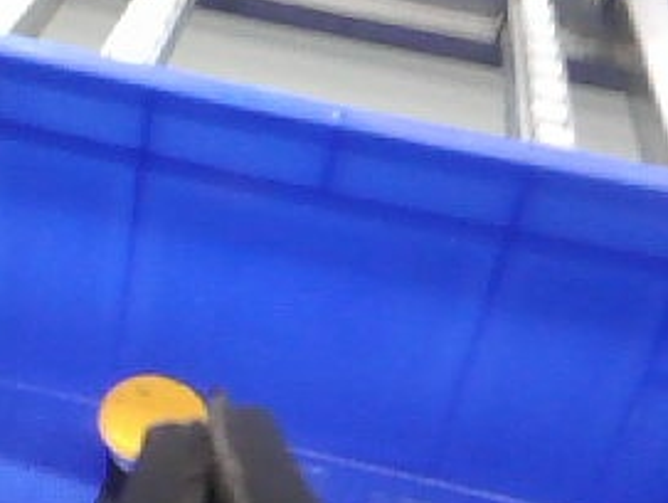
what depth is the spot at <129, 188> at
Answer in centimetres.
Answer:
45.5 centimetres.
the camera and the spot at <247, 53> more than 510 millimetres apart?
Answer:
Yes.
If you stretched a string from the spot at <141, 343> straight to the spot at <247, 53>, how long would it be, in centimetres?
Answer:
57.0 centimetres.
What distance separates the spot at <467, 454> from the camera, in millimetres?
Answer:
512 millimetres.
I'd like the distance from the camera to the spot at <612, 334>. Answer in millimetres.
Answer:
475 millimetres.
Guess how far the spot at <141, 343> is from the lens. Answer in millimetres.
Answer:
495 millimetres.
